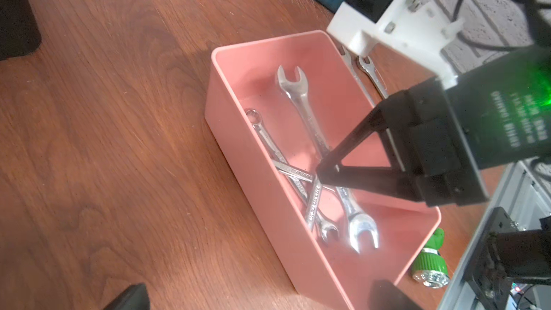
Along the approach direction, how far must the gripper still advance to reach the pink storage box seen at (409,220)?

13.5 cm

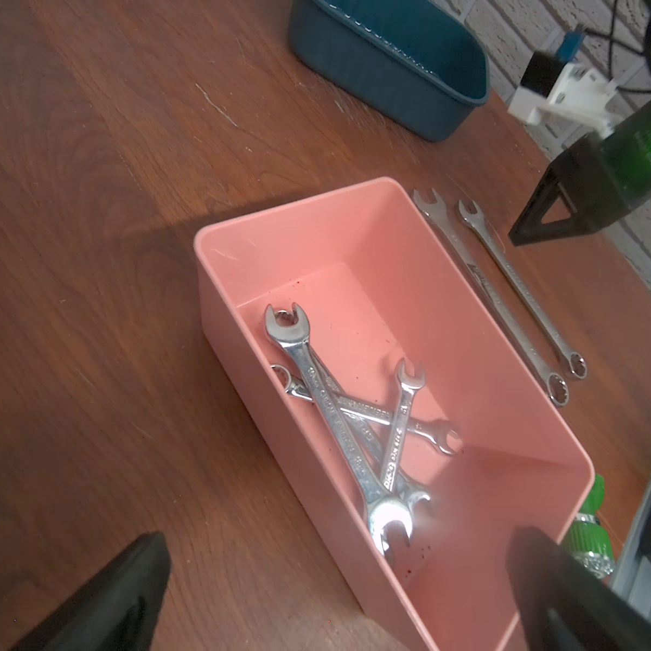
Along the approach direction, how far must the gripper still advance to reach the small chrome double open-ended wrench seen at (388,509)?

10.4 cm

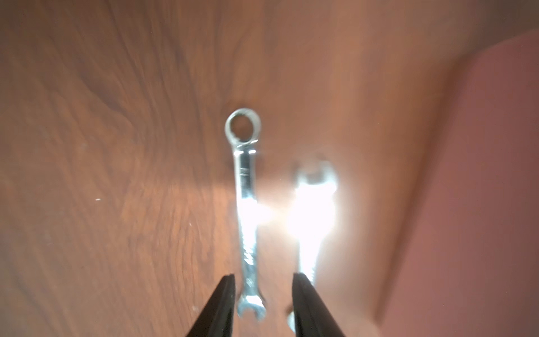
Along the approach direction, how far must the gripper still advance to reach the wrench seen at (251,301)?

4.2 cm

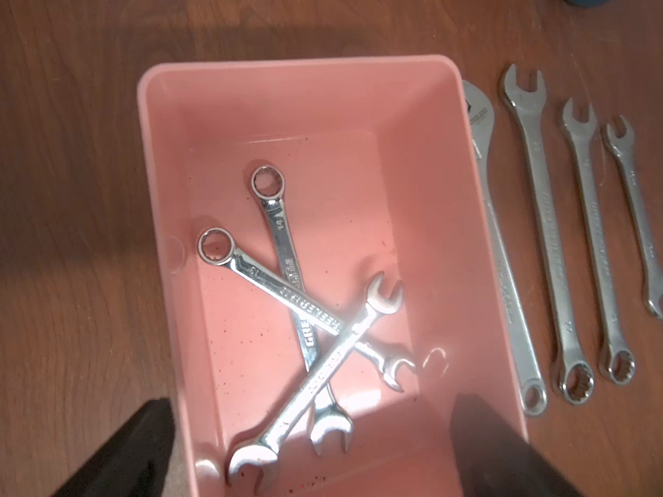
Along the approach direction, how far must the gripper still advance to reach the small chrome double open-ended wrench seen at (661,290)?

19.2 cm

